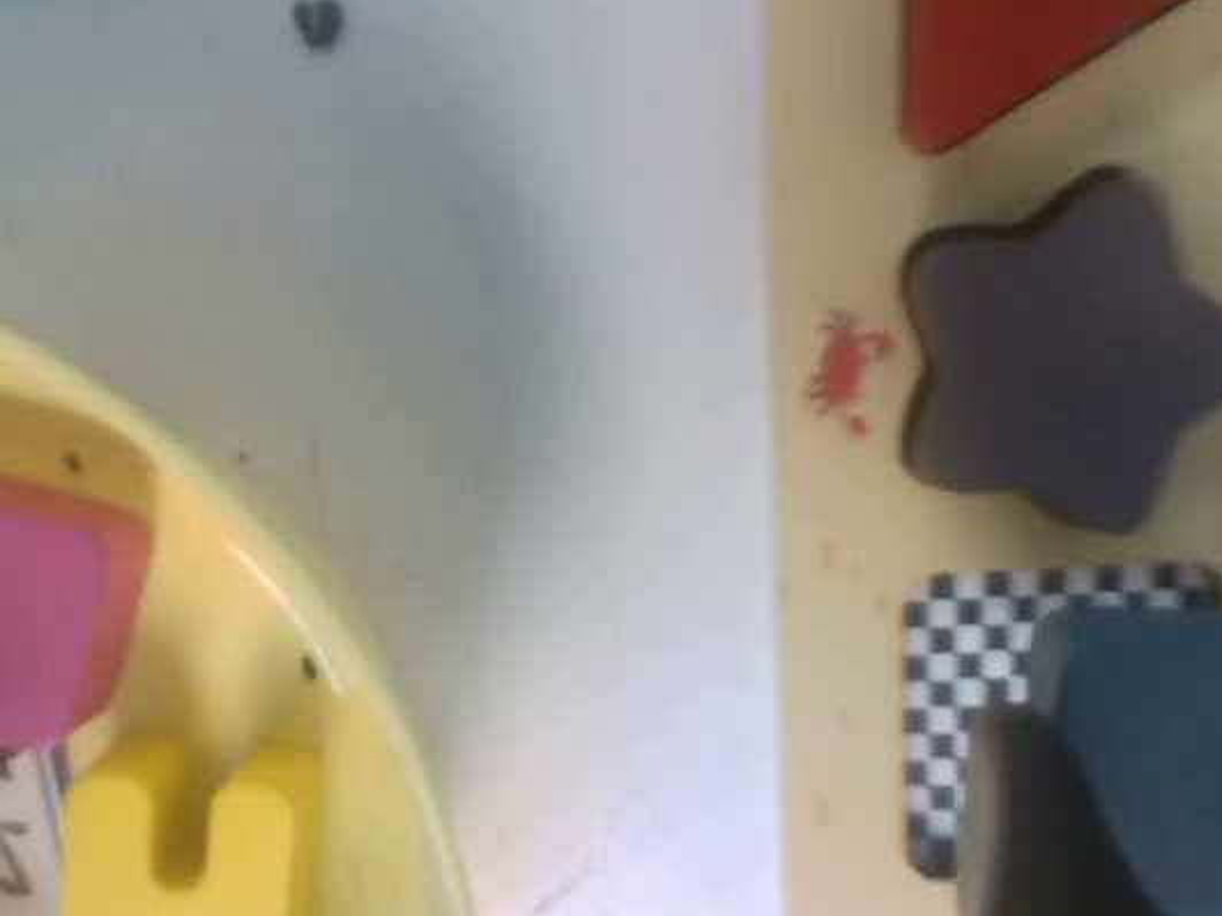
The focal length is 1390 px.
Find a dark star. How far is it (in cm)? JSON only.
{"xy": [1071, 346], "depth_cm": 13.9}
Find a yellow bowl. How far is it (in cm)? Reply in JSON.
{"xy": [242, 659], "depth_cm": 14.6}
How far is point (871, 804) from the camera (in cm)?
15.5
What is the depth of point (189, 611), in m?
0.145
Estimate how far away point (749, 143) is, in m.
0.141
